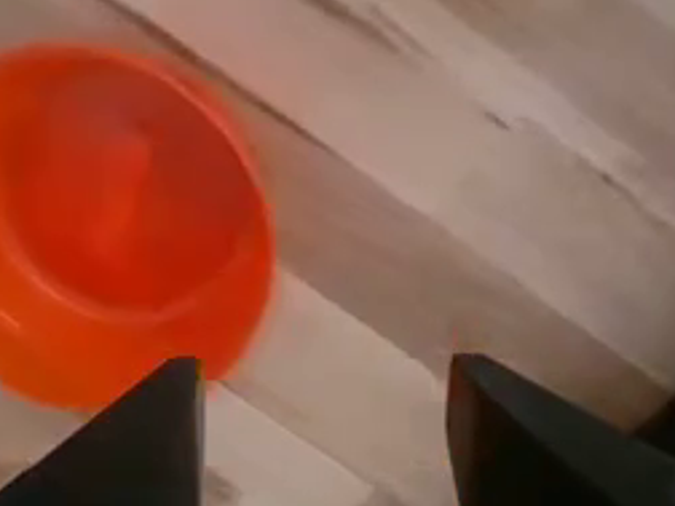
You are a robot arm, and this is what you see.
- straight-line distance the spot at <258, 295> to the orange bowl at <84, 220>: 6.7 centimetres
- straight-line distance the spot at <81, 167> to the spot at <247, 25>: 7.6 centimetres
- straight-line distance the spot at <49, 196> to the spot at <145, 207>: 3.6 centimetres
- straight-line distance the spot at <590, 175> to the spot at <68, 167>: 17.3 centimetres
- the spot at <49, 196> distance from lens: 29.9 centimetres
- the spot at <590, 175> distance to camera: 28.3 centimetres
